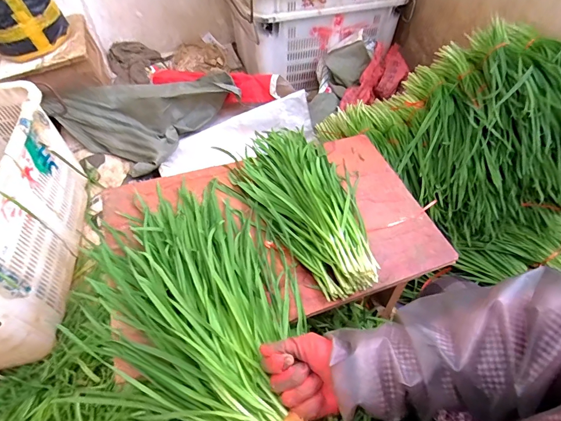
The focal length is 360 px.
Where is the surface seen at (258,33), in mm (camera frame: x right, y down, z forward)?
(-79, -664, 1355)

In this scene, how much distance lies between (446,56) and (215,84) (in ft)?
2.531

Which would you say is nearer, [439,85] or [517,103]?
[517,103]

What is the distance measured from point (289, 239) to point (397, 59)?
1.207m

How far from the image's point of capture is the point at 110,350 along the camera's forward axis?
21.16 inches

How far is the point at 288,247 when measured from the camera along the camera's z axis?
25.34 inches

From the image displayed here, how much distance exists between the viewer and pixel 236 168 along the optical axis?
30.74 inches

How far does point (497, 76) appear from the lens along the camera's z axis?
84.6 cm

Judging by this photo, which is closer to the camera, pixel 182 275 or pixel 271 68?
pixel 182 275

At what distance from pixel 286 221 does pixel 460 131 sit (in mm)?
553

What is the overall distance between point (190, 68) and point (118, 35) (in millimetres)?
373

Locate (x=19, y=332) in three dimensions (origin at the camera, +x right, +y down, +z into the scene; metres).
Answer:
(-0.559, 0.264, 0.818)

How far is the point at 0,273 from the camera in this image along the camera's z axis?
751 millimetres

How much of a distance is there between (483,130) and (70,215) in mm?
1124

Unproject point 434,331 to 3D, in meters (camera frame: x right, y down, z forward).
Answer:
(0.177, 0.139, 0.399)

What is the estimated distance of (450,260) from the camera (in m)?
0.636

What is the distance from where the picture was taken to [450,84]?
102.2 cm

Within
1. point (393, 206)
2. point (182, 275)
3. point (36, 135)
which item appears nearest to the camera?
point (182, 275)

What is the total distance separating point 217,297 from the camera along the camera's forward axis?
527mm

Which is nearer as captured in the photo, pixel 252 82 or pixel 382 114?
pixel 382 114

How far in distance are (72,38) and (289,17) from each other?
75.3 cm

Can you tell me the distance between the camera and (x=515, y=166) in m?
0.812

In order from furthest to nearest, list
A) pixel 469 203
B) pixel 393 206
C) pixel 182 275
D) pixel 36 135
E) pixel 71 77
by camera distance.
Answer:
pixel 71 77, pixel 36 135, pixel 469 203, pixel 393 206, pixel 182 275
